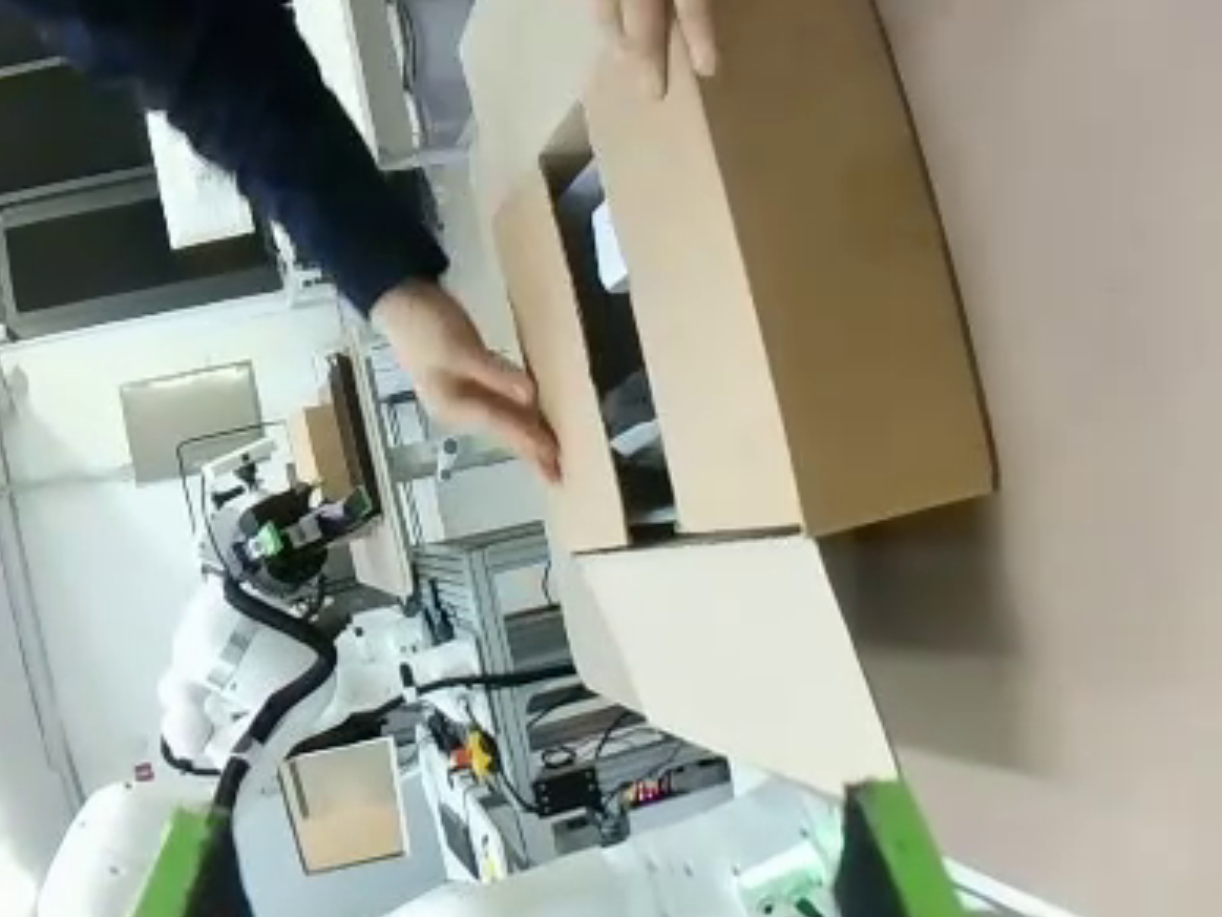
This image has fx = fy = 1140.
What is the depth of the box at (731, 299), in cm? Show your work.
True span: about 20.5 cm
Opposite edges: (679, 44), (780, 532)
Span in the image = sqrt((780 - 679)^2 + (532 - 44)^2) = 498 px
Distance from the camera = focal length * true span / span in the image = 1140 * 20.5 / 498 = 46.9 cm
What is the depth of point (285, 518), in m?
1.09
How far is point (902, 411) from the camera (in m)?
0.45
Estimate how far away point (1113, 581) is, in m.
0.40
